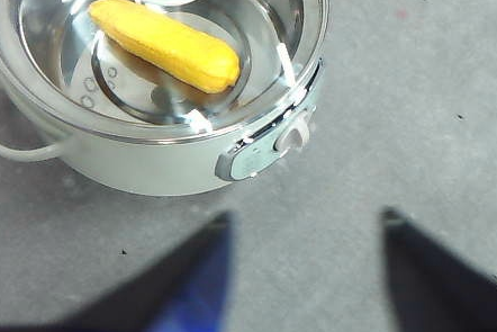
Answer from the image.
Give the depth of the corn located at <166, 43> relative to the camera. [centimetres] 39.9 centimetres.
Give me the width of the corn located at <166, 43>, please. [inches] 1.6 inches.
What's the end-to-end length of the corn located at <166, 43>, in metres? 0.137 metres.
